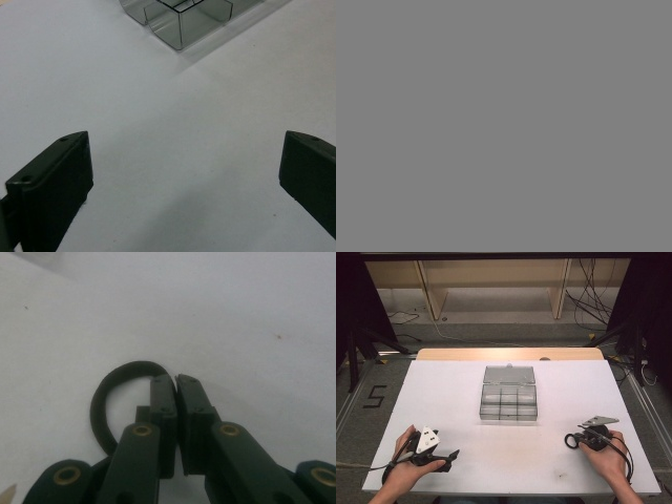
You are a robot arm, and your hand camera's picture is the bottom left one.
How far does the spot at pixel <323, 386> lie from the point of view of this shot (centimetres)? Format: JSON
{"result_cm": 12.3}
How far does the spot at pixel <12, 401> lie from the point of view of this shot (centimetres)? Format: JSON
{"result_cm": 11.3}
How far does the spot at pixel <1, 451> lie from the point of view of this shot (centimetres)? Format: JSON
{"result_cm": 10.4}
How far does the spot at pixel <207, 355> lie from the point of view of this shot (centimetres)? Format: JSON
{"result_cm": 12.7}
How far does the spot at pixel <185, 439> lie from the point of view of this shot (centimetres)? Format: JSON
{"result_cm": 7.7}
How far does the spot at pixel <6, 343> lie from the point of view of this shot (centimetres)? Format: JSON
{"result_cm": 12.5}
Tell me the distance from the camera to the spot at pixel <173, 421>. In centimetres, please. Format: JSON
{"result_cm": 7.4}
